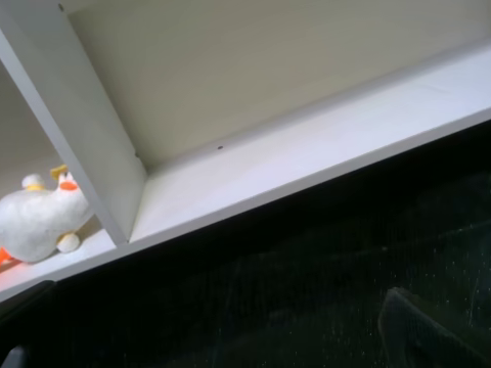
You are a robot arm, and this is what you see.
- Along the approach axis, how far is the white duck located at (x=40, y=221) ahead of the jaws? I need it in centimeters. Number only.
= 20.6
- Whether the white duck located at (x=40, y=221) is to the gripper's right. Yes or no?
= no
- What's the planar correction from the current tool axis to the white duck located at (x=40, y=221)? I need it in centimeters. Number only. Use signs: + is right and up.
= (-18.9, -11.8)
